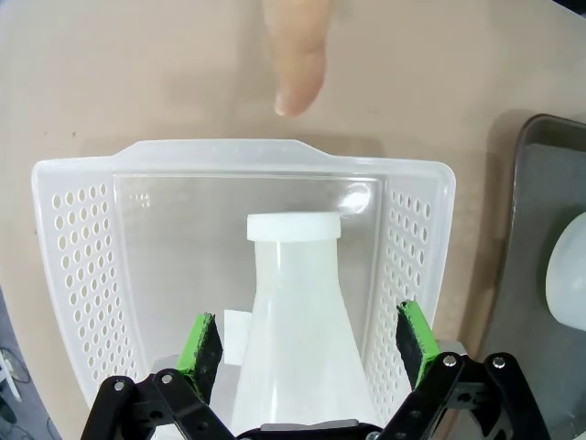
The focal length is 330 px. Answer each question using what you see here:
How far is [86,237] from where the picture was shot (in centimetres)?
18.1

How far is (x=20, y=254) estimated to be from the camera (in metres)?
0.227

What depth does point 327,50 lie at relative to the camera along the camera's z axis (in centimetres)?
19.0

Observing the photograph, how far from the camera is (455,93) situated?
0.634ft

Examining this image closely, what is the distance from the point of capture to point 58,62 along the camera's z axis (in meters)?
0.190

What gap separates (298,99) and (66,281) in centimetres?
18.0

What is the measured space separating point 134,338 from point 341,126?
0.222 m

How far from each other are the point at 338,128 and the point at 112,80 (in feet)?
0.529

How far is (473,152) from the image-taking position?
20.2 cm

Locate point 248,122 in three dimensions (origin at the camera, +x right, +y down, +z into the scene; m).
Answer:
(-0.028, -0.064, 0.202)

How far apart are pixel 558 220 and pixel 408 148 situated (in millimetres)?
148

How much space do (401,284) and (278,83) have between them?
14.3 cm

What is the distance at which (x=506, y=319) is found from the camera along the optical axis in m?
0.227

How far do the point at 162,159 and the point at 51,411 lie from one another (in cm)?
36.7

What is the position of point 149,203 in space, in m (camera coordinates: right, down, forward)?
(-0.098, -0.015, 0.213)

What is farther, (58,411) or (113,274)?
(58,411)

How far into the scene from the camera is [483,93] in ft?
0.631

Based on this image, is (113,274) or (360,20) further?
(113,274)

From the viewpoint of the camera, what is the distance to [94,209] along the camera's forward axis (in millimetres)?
188

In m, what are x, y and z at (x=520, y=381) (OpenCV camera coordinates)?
(0.072, 0.050, 0.079)

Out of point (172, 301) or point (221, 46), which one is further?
point (172, 301)
